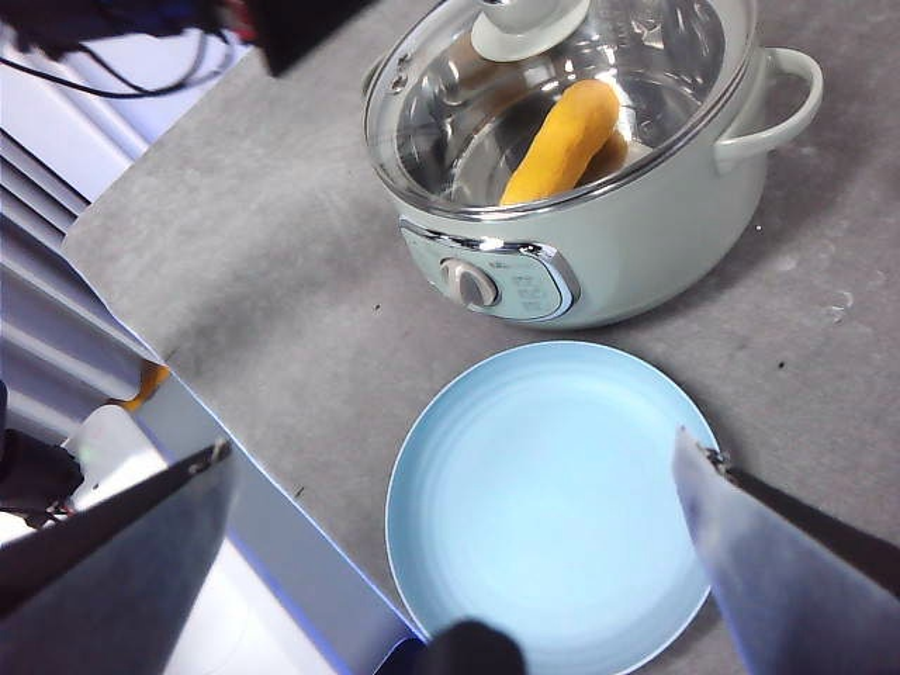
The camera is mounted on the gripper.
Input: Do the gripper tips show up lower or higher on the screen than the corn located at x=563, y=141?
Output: Lower
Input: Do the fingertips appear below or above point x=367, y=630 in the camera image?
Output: Above
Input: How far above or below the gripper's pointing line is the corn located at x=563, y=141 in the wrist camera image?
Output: Up by 0.040 m
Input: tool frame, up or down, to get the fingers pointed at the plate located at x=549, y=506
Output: Down
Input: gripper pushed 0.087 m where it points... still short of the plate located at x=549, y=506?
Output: Yes
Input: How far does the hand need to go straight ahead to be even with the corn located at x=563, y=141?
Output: ~0.327 m
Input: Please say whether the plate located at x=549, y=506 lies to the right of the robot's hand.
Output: Yes
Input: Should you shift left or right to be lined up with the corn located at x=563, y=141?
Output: Right
